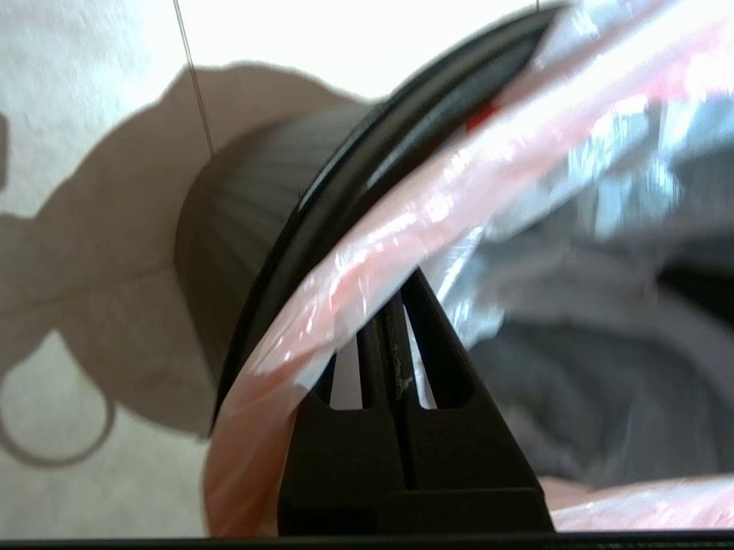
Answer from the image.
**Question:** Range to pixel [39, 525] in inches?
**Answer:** Depth: 14.3 inches.

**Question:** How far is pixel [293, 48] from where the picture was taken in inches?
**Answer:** Depth: 15.5 inches.

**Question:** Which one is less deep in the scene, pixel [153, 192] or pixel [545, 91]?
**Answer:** Pretty sure it's pixel [545, 91].

